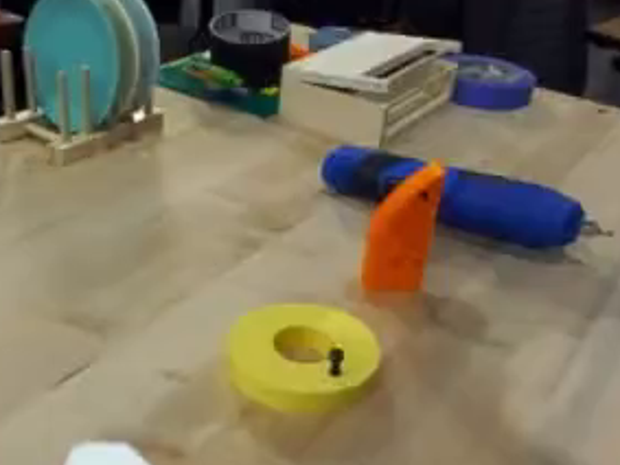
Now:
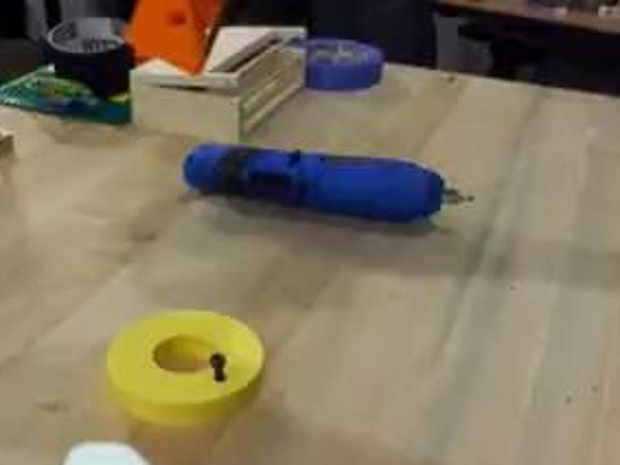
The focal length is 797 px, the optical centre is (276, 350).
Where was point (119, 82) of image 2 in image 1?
[270, 75]
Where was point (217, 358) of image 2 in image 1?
[336, 353]
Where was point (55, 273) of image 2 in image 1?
[188, 249]
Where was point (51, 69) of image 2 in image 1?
[207, 55]
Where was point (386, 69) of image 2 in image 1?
[537, 93]
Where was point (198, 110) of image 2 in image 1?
[344, 111]
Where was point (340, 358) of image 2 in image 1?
[455, 372]
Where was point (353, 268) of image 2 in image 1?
[479, 286]
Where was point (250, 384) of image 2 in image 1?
[363, 384]
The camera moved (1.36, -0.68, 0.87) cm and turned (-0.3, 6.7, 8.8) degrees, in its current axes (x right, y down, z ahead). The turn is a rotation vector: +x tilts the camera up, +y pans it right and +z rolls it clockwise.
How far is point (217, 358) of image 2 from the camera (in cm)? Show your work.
Same point in image 1: (336, 353)
Lens distortion: small
Without the rotation = (336, 353) rotated by (0.3, -6.7, -8.8) degrees = (242, 347)
Shift in x = 242 - 217 = 25 px
Pixels from centre = 242 - 276 = -34 px
Depth = (focal length * move right - pixels from centre * move ahead) / shift = (797 * 1.36 - (-34) * 0.87) / 25 = (1083.92 - (-29.58)) / 25 = 1113.5 / 25 = 44.5 cm
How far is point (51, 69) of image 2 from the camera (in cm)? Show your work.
Same point in image 1: (207, 55)
Lens distortion: small
Without the rotation = (207, 55) rotated by (0.3, -6.7, -8.8) degrees = (66, 66)
Shift in x = 66 - 51 = 15 px
Pixels from centre = 66 - 276 = -210 px
Depth = (focal length * move right - pixels from centre * move ahead) / shift = (797 * 1.36 - (-210) * 0.87) / 15 = (1083.92 - (-182.7)) / 15 = 1266.62 / 15 = 84.4 cm
